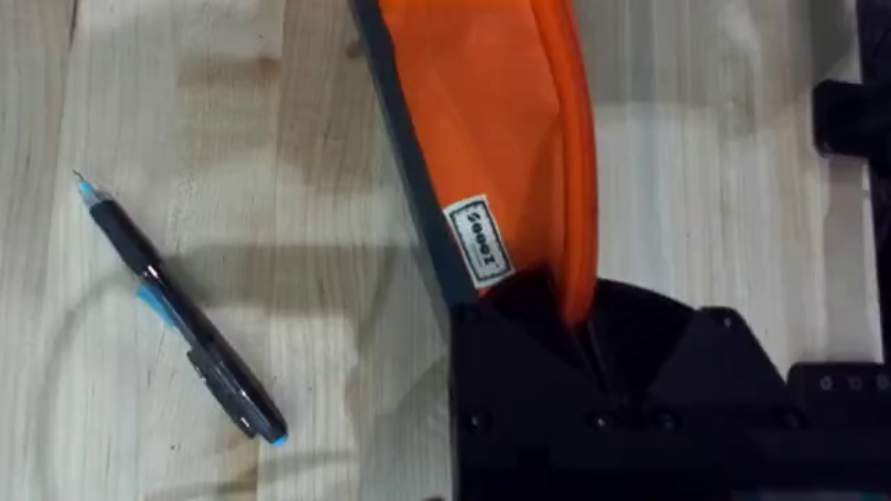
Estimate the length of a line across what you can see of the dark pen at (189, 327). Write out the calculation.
Physical size ≈ 14.6 cm
Edges: (78, 181), (278, 444)
Size in pixels = √((278 − 78)² + (444 − 181)²) = 330 px
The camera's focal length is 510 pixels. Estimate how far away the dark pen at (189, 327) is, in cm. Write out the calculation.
Distance = focal length × physical size ÷ size in pixels = 510 × 14.6 ÷ 330 = 22.6 cm
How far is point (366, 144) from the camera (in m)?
0.255
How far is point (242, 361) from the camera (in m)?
0.230
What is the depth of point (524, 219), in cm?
20.0
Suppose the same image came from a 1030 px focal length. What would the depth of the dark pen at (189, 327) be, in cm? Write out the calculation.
Distance = focal length × physical size ÷ size in pixels = 1030 × 14.6 ÷ 330 = 45.6 cm
